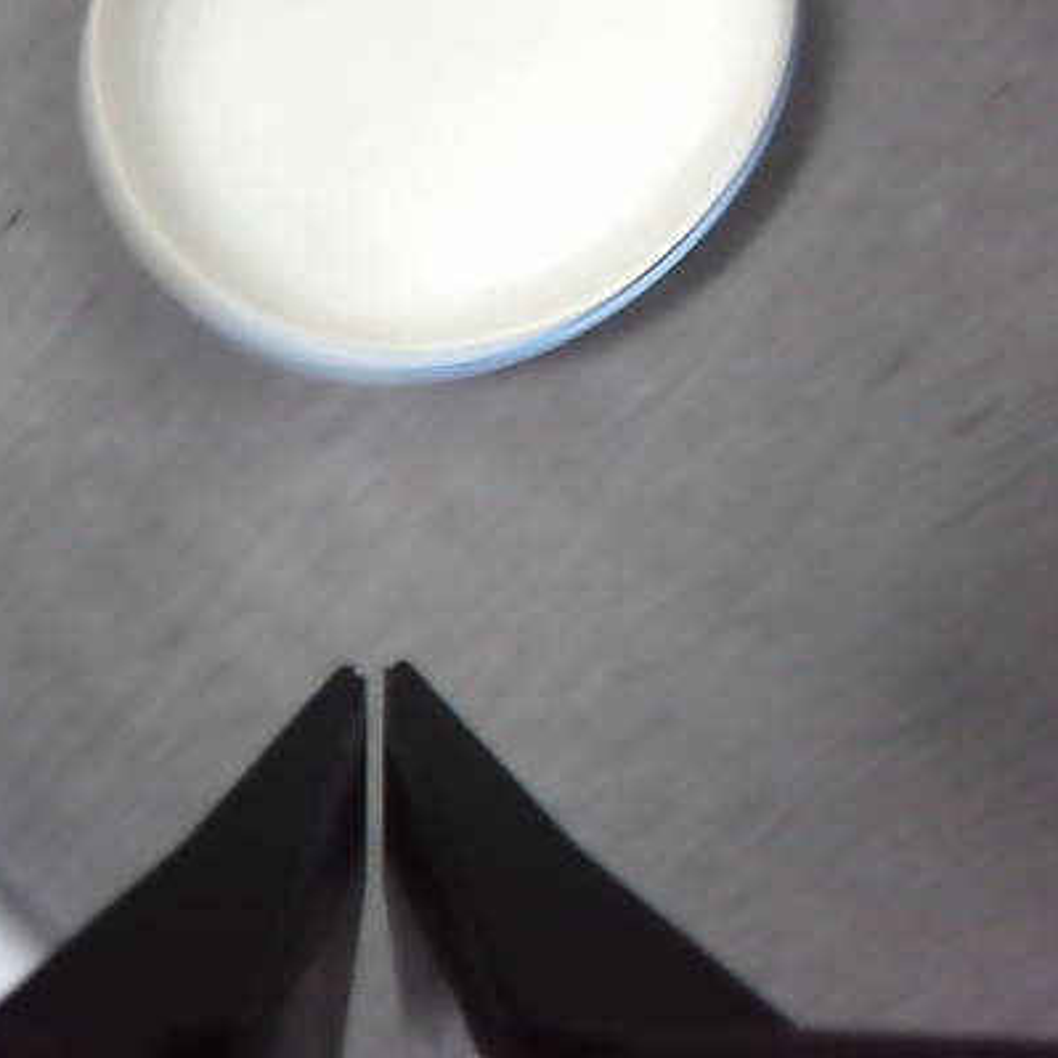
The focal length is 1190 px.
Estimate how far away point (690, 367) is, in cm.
33.3
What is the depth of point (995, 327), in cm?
31.5
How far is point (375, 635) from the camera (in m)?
0.334
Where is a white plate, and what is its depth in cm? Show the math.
Pixel: (444, 51)
Edges: (80, 83), (788, 83)
Span in the image = 788 - 80 = 708 px
Physical span ≈ 20.7 cm
Distance = focal length * physical span / span in the image = 1190 * 20.7 / 708 = 34.8 cm
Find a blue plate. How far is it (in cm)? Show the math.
Pixel: (425, 356)
Edges: (80, 84), (788, 84)
Span in the image = 788 - 80 = 708 px
Physical span ≈ 20.7 cm
Distance = focal length * physical span / span in the image = 1190 * 20.7 / 708 = 34.8 cm
